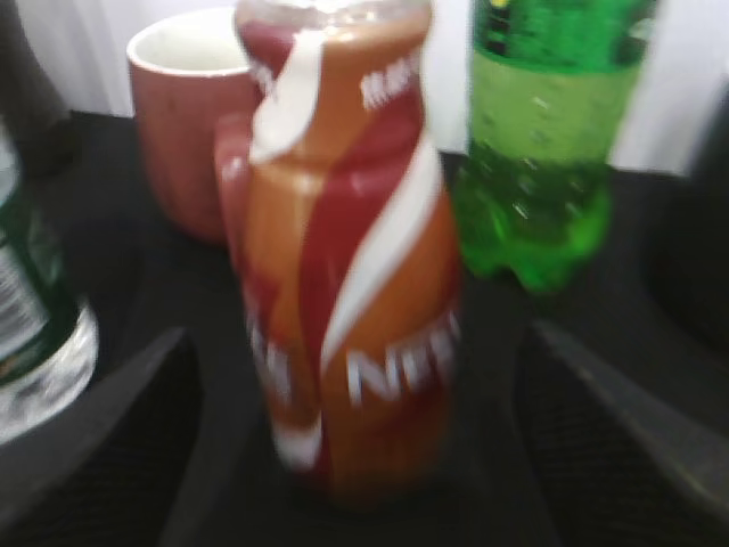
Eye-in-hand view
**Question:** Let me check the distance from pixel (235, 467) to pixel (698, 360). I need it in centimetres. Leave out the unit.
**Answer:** 18.3

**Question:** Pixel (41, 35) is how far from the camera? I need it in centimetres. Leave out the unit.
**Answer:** 39.9

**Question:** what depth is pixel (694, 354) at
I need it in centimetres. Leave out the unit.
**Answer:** 22.6

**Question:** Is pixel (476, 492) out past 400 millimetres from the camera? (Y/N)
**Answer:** N

